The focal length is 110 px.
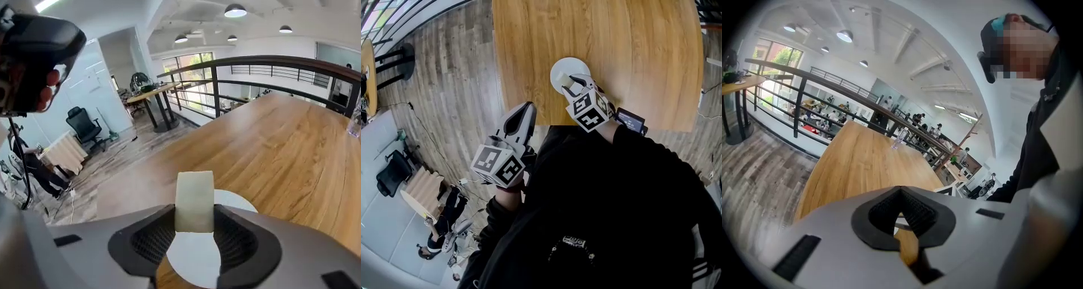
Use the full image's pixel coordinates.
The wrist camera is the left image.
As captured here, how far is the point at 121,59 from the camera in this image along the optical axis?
3.804m

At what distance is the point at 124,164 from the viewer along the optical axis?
1.641 metres

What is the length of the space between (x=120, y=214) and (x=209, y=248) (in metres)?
0.196

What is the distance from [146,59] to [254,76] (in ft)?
18.243

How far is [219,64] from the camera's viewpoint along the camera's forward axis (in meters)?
0.987

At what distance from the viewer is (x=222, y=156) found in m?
0.259

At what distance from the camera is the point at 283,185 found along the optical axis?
152 millimetres

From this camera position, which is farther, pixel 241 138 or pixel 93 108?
pixel 93 108

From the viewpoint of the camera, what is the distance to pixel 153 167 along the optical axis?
0.300m

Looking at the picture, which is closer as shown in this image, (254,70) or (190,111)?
(190,111)

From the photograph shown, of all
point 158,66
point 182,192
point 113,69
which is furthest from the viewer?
point 158,66

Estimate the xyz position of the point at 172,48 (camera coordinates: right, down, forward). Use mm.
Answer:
(-499, -4280, 4293)

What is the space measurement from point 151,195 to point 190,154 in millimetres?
141

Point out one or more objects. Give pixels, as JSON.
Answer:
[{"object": "round white plate", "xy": [193, 263]}, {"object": "wooden table", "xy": [306, 159]}]

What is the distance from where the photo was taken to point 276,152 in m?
0.214

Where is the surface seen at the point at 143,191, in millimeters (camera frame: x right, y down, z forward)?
(-85, 106, 246)

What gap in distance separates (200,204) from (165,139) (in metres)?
1.798

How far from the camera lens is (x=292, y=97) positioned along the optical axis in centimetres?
42.7
